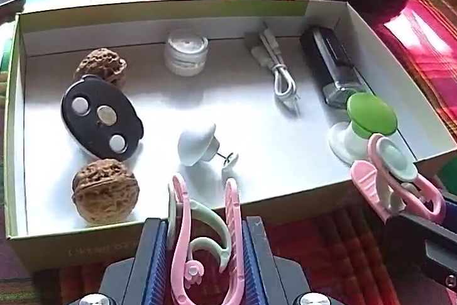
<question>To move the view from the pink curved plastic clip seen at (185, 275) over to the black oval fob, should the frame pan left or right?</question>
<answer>left</answer>
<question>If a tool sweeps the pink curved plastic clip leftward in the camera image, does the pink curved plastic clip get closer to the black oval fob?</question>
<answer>yes</answer>
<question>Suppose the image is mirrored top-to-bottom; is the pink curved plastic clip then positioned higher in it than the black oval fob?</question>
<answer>yes</answer>
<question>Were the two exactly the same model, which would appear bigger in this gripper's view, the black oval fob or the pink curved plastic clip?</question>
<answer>the pink curved plastic clip</answer>
